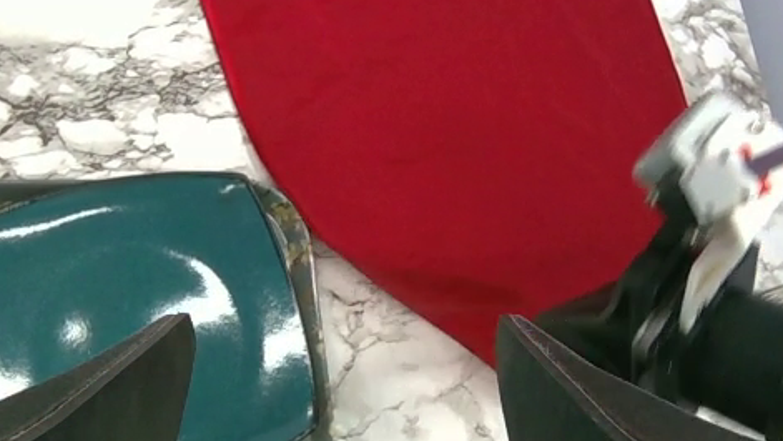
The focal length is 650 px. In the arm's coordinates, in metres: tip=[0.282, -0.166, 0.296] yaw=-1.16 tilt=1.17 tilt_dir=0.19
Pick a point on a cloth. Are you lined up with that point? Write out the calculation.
Cloth: pixel (444, 57)
Going straight down, the gripper lands at: (152, 381)
Offset right in the picture ≈ 0.212 m
Offset up in the picture ≈ 0.264 m
Picture right, in the arm's axes = (cos(yaw), sin(yaw)) = (cos(-1.16), sin(-1.16)) = (0.399, -0.917)
Picture up, in the arm's axes = (-sin(yaw), cos(yaw)) = (0.917, 0.399)
Move = offset right × picture right + offset up × picture up = 0.212 × (0.399, -0.917) + 0.264 × (0.917, 0.399) = (0.327, -0.089) m
New position = tip + move = (0.282, -0.166) + (0.327, -0.089) = (0.609, -0.255) m
Length of the move = √(0.327² + (-0.089)²) = 0.339 m
Lined up (within 0.02 m)? 0.339 ≥ 0.02, so no
